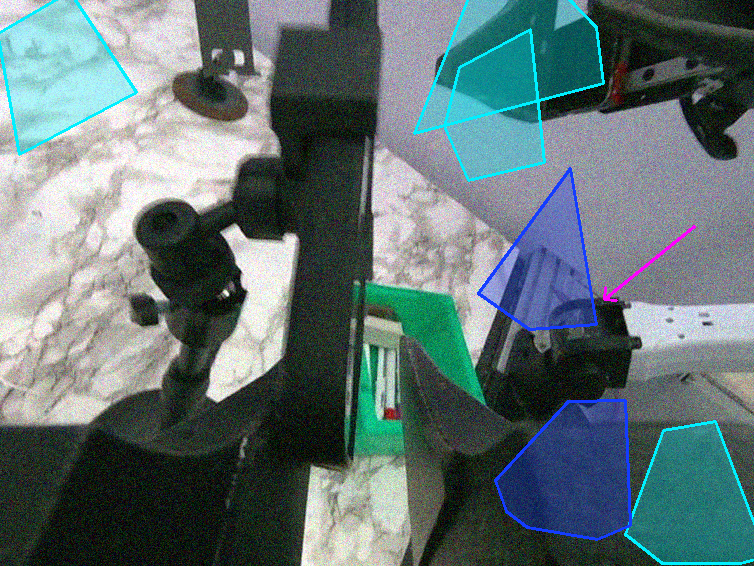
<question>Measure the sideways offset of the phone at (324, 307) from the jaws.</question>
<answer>From here, 4 mm left.</answer>
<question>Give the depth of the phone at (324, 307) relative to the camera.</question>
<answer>Around 89 mm.</answer>
